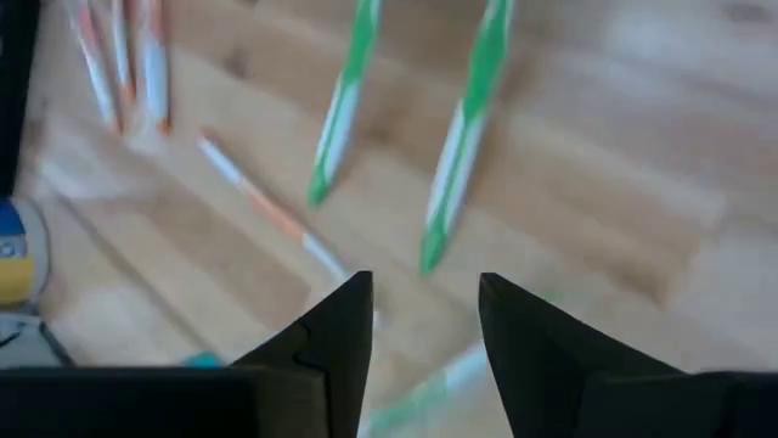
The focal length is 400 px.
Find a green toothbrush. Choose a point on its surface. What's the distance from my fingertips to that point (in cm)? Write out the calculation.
Where the fingertips would meet: at (427, 287), depth ≈ 10.9 cm
Green toothbrush: at (490, 49), depth ≈ 16.8 cm
Ahead = object depth − fingertip depth = 16.8 − 10.9 = 5.9 cm
Right of the fingertips ≈ 3.3 cm
Down from the fingertips ≈ -9.2 cm
Total distance = √(ahead² + right² + down²) = √(5.9² + 3.3² + (-9.2)²) = 11.4 cm
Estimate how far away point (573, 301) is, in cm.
16.5
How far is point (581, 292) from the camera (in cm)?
16.3
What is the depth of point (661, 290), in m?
0.150
